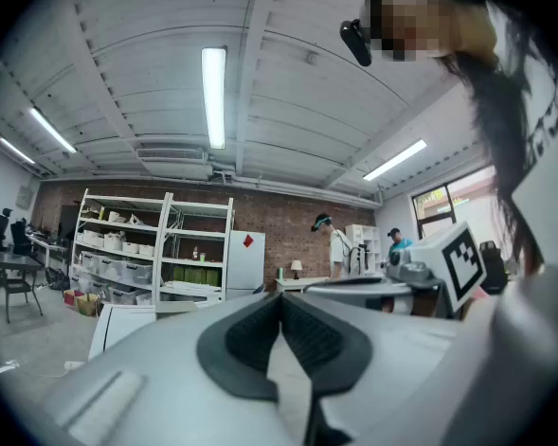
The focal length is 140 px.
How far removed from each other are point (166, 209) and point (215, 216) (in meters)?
0.891

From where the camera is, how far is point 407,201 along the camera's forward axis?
2820 millimetres

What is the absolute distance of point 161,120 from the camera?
1431 mm

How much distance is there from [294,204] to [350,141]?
1653mm

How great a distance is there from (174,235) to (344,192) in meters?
4.006

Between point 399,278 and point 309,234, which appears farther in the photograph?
point 309,234

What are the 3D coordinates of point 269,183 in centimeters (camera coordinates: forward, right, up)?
(259.7, -17.5, 74.3)

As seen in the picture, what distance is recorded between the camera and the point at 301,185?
3385mm

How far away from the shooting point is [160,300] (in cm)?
166.9

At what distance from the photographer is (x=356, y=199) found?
3.118 metres

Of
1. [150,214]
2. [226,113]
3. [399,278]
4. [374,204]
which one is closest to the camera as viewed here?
[399,278]

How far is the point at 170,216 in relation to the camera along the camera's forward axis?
2.279m

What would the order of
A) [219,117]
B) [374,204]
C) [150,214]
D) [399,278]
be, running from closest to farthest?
[399,278], [219,117], [150,214], [374,204]

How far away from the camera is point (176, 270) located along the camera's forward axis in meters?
1.843

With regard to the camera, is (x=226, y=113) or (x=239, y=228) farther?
(x=239, y=228)

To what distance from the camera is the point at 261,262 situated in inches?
80.25

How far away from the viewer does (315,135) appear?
6.297 ft

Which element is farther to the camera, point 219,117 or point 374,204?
point 374,204

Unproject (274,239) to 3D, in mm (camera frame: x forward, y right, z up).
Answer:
(2820, -93, -321)

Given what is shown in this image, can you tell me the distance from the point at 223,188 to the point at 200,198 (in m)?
0.490

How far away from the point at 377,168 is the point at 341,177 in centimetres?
75.9

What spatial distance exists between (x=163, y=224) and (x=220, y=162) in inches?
61.50

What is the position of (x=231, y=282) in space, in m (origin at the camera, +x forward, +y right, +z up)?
(1.860, -0.660, -0.840)
